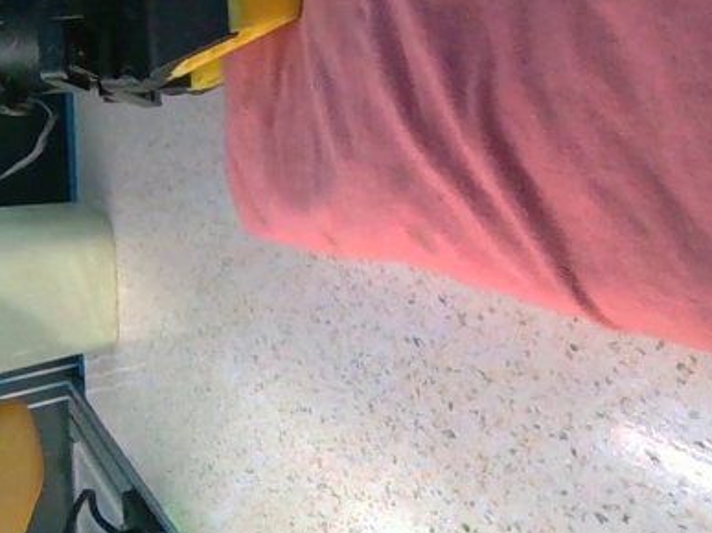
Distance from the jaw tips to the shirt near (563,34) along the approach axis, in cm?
About 11.4 centimetres along the axis.
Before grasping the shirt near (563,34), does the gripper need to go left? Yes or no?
No.
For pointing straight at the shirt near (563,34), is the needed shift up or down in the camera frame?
Looks like up.
